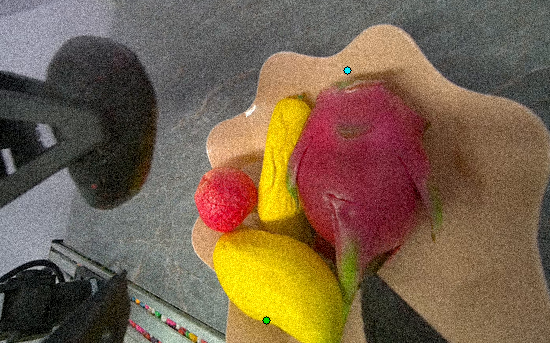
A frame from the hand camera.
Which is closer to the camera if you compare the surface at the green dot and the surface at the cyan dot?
The surface at the green dot.

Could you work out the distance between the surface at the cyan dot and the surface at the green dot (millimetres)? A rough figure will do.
Around 184 millimeters.

